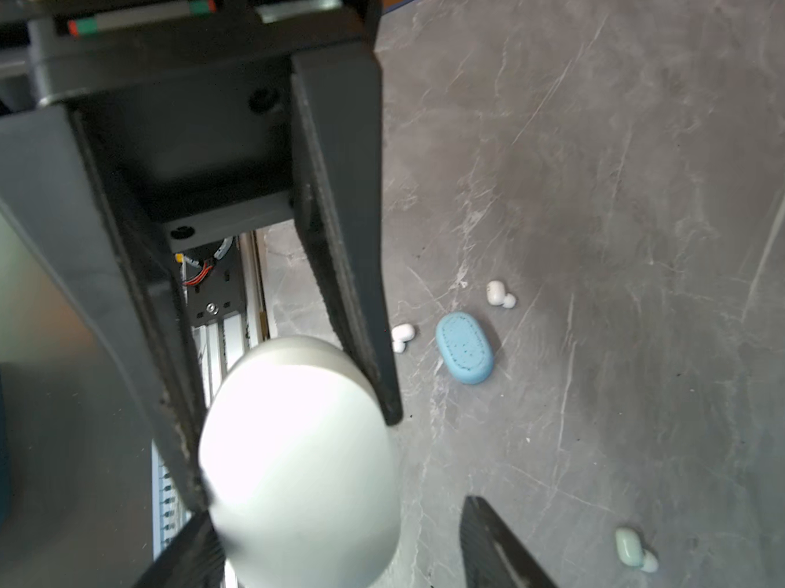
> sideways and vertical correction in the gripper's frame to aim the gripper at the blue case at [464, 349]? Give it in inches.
right by 4.1; down by 3.8
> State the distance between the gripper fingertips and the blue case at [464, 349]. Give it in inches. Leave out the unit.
9.9
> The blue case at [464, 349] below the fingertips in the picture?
no
